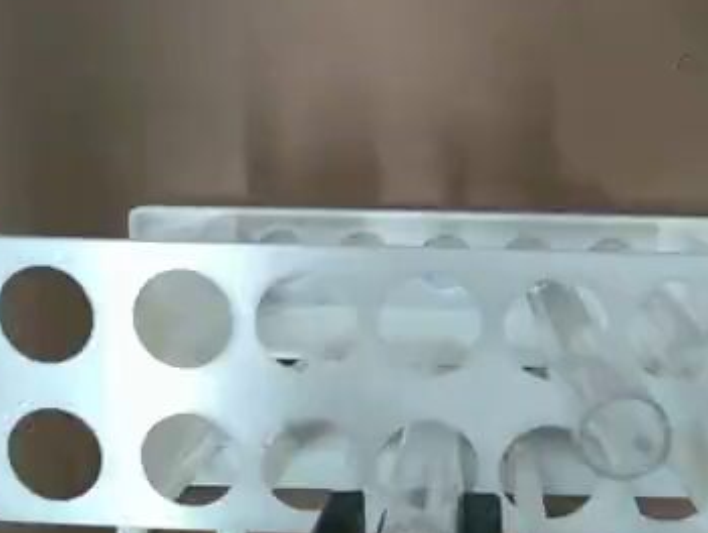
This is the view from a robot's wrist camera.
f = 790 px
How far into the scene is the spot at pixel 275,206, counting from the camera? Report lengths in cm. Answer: 27.6
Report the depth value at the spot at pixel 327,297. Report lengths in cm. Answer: 17.8
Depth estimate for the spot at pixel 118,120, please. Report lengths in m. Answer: 0.280
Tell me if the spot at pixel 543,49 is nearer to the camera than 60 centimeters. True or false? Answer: true
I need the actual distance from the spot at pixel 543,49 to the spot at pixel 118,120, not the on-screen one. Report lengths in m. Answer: 0.146
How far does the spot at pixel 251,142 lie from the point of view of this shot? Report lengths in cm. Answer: 27.4
